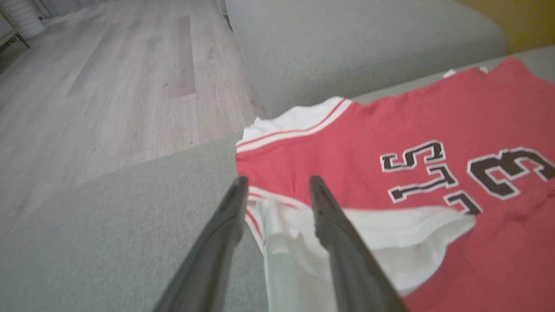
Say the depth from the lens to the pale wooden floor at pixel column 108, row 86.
Roughly 112.2 cm from the viewpoint.
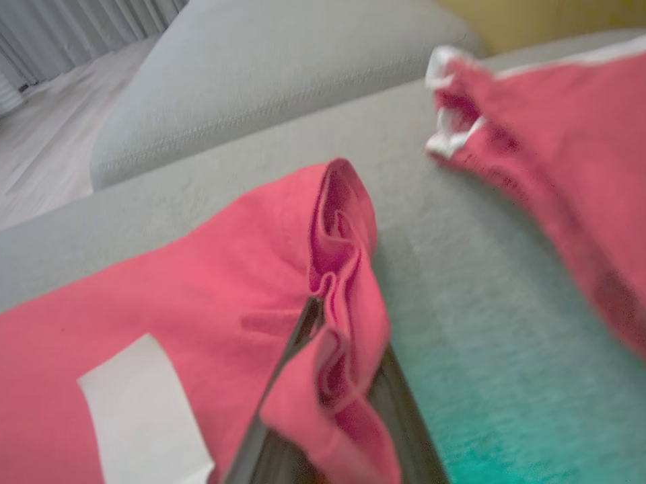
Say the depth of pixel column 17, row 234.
Roughly 25.5 cm from the viewpoint.
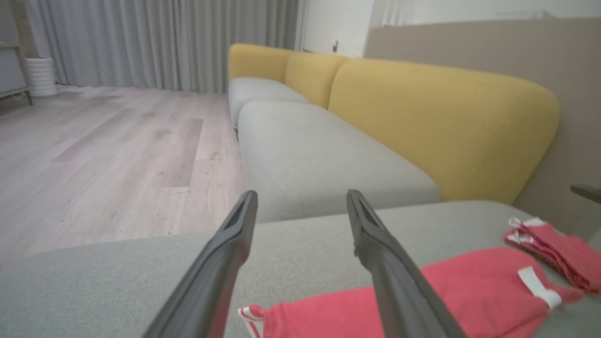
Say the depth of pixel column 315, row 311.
Roughly 23.4 cm from the viewpoint.
